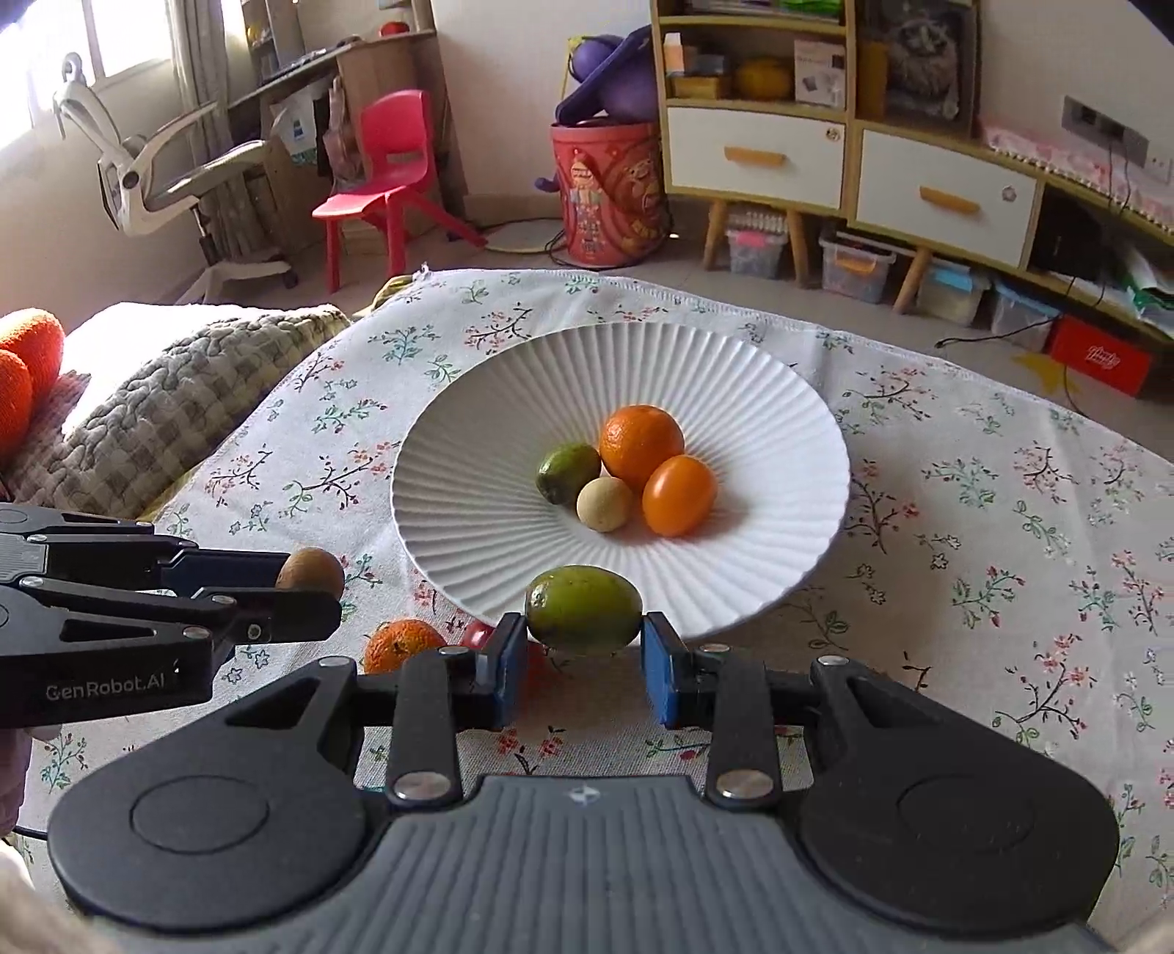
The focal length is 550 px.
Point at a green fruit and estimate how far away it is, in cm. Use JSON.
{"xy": [584, 610], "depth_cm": 13.5}
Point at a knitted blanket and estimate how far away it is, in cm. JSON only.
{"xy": [169, 412], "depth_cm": 34.4}
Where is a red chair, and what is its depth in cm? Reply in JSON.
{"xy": [382, 169], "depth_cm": 124.7}
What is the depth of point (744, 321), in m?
0.372
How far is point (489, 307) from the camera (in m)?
0.406
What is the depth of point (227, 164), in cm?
111.7
